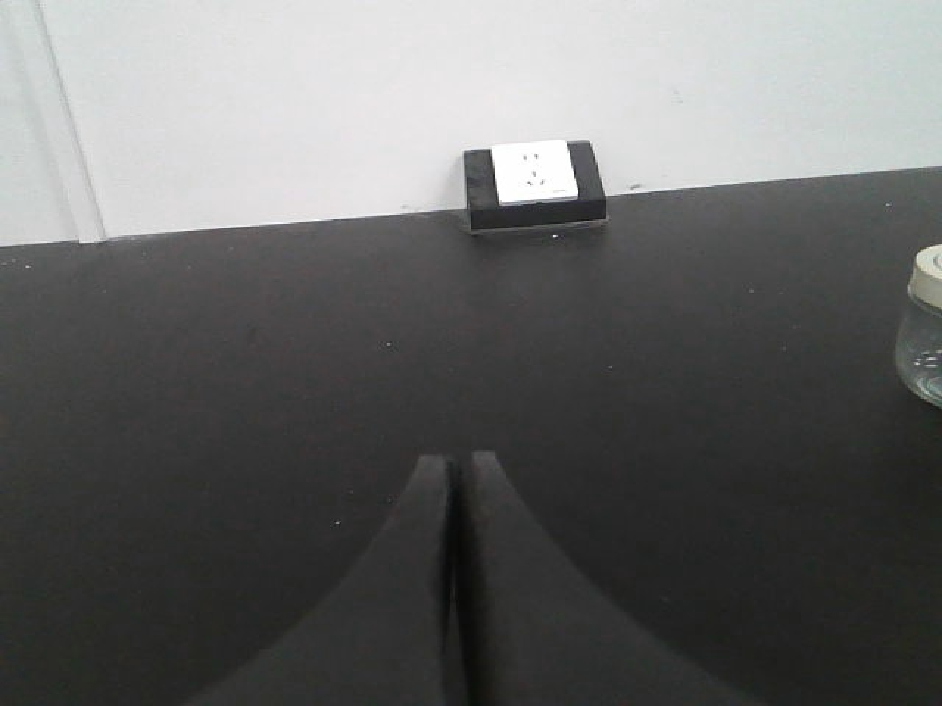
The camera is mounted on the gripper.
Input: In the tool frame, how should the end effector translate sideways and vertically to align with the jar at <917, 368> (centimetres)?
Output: 26.6 cm right, 10.8 cm down
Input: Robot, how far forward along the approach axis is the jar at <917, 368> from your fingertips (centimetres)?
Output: 26.9 cm
